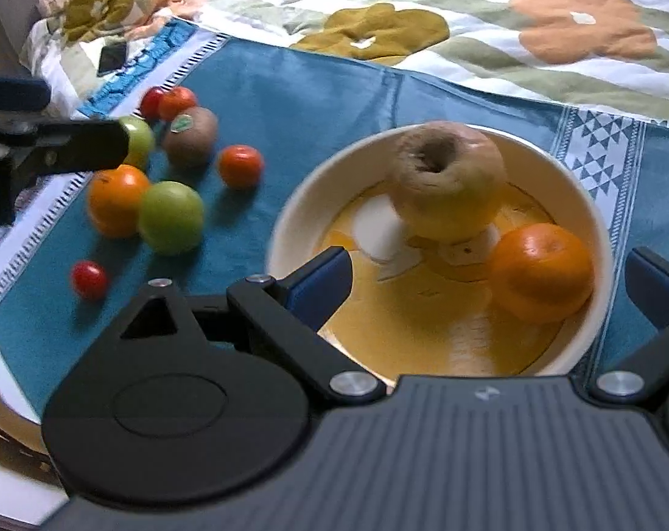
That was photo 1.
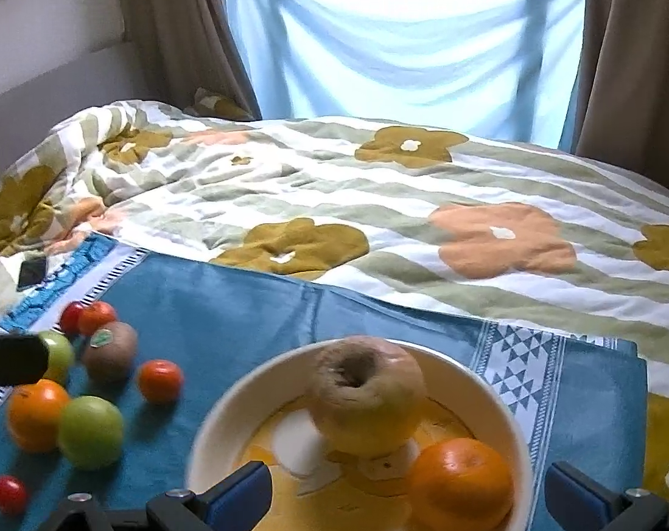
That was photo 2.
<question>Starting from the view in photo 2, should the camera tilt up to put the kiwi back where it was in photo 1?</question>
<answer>no</answer>
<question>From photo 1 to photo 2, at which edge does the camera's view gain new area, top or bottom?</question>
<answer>top</answer>
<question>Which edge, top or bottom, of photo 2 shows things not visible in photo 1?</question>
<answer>top</answer>
